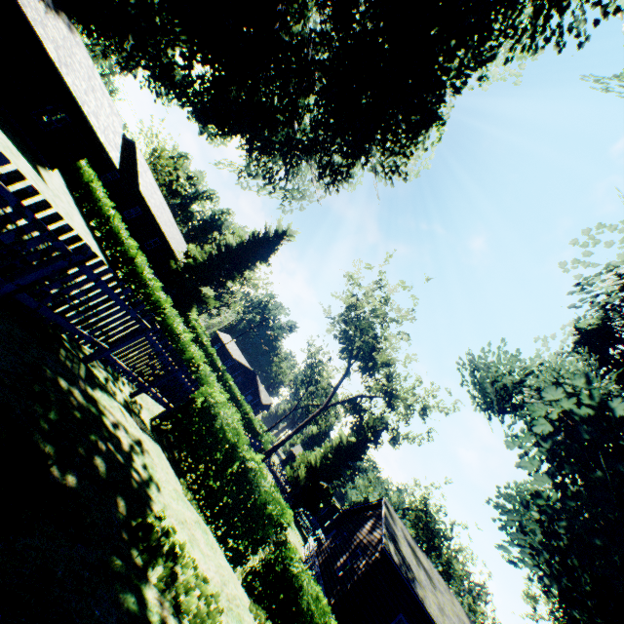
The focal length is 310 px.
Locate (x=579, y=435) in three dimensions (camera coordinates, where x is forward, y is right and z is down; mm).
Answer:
(9180, 7874, 3629)

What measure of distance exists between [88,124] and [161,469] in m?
22.6

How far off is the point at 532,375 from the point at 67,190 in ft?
101

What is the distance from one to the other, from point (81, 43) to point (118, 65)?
1714cm

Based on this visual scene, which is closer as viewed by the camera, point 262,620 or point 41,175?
point 262,620

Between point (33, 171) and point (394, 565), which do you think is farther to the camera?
point (33, 171)

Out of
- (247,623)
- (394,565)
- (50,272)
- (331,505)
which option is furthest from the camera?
(331,505)

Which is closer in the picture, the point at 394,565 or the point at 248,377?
the point at 394,565

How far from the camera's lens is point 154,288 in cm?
1991

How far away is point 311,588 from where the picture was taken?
8.27m

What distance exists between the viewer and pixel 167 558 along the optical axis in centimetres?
341

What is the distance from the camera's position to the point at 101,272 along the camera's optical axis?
15.1ft

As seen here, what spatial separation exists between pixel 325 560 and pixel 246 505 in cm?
1482

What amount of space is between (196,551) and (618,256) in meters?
16.5

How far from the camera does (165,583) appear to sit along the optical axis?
9.93 ft

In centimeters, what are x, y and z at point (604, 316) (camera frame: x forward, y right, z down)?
(1228, 1153, 17)

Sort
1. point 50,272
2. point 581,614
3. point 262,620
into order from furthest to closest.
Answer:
point 581,614, point 262,620, point 50,272

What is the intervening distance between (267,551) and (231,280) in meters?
32.8

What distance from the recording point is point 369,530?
61.7 feet

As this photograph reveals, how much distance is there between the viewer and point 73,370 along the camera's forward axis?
188 inches

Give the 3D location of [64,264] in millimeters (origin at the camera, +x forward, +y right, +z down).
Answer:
(4070, -3224, -617)

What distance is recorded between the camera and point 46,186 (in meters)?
16.0

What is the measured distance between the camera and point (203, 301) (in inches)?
1516
